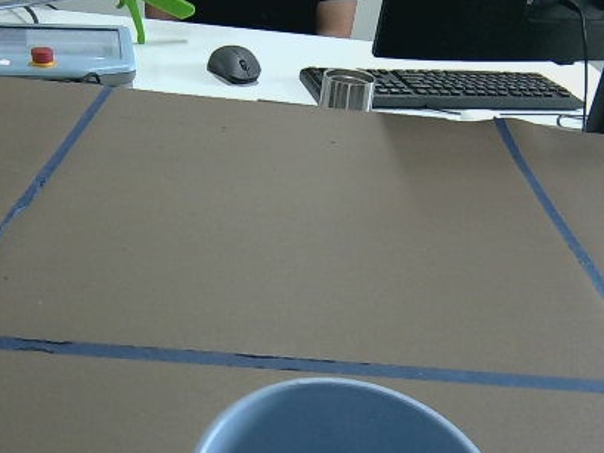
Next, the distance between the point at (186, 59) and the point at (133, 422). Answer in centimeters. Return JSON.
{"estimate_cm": 91.4}
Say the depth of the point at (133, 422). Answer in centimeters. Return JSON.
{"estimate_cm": 31.1}
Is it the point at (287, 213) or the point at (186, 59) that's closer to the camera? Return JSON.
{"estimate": "point at (287, 213)"}
